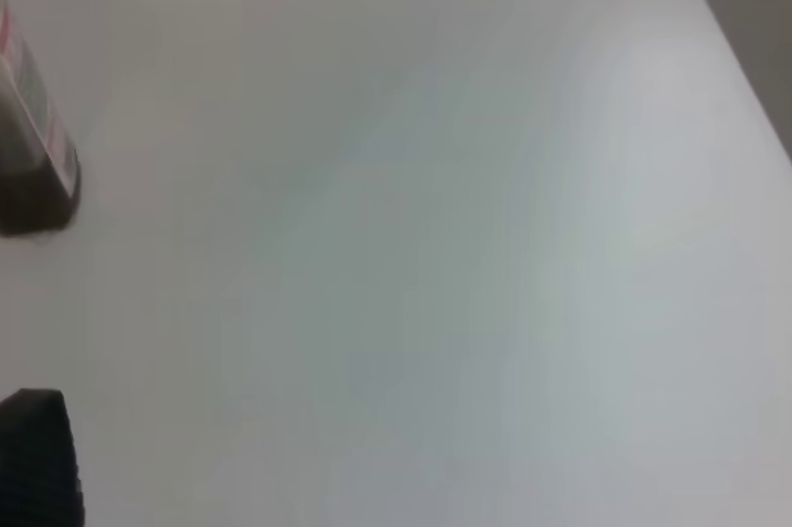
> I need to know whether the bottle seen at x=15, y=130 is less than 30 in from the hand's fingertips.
Yes
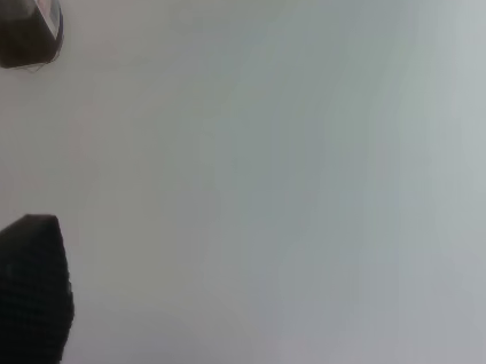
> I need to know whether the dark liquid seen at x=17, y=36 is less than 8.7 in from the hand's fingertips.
No
